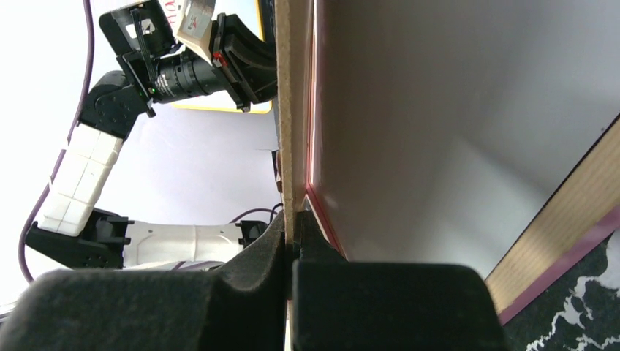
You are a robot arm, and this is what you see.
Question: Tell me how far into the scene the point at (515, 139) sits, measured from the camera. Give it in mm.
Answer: 144 millimeters

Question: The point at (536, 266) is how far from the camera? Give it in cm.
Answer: 14.1 centimeters

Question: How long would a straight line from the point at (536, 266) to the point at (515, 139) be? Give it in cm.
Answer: 5.8 centimeters

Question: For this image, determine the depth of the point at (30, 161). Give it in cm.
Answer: 71.4 centimeters

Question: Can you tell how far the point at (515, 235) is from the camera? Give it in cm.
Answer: 15.2 centimeters

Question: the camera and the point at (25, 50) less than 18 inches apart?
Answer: nope

